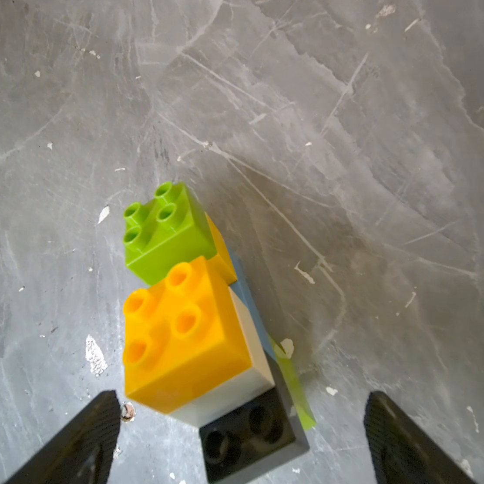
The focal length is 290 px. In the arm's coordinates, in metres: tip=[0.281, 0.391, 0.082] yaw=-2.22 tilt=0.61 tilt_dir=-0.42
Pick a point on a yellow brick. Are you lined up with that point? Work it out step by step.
Yellow brick: pixel (187, 351)
Where the gripper would land if lowered vertically: (239, 406)
Gap right in the picture ≈ -0.011 m
Gap up in the picture ≈ 0.021 m
Picture right, in the arm's axes = (cos(yaw), sin(yaw)) = (cos(-2.22), sin(-2.22)) = (-0.605, -0.797)
Picture up, in the arm's axes = (-sin(yaw), cos(yaw)) = (0.797, -0.605)
Move = gap right * picture right + gap up * picture up = -0.011 * (-0.605, -0.797) + 0.021 * (0.797, -0.605) = (0.023, -0.004) m
Goal = tip + move = (0.281, 0.391) + (0.023, -0.004) = (0.304, 0.387) m
Distance to move = sqrt(0.023^2 + (-0.004)^2) = 0.023 m
Lined up (within 0.02 m)? 0.023 >= 0.02, so no
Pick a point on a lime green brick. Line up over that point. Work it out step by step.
Lime green brick: pixel (166, 239)
Where the gripper would land if lowered vertically: (239, 406)
Gap right in the picture ≈ -0.028 m
Gap up in the picture ≈ 0.052 m
Picture right, in the arm's axes = (cos(yaw), sin(yaw)) = (cos(-2.22), sin(-2.22)) = (-0.605, -0.797)
Picture up, in the arm's axes = (-sin(yaw), cos(yaw)) = (0.797, -0.605)
Move = gap right * picture right + gap up * picture up = -0.028 * (-0.605, -0.797) + 0.052 * (0.797, -0.605) = (0.058, -0.009) m
Goal = tip + move = (0.281, 0.391) + (0.058, -0.009) = (0.339, 0.382) m
Distance to move = sqrt(0.058^2 + (-0.009)^2) = 0.059 m
Already lined up (within 0.02 m)? 0.059 >= 0.02, so no
